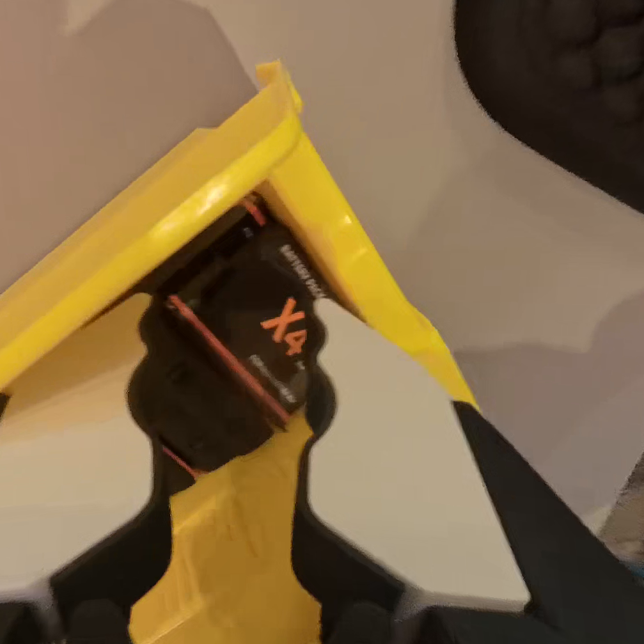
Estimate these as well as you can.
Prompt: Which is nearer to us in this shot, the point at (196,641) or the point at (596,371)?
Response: point at (196,641)

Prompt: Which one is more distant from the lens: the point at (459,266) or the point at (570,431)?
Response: point at (570,431)

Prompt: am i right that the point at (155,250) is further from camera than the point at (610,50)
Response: no

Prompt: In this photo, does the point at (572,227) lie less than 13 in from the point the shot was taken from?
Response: yes

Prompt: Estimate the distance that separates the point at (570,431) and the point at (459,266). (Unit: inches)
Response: 5.1

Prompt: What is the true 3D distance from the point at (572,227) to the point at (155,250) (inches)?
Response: 7.9

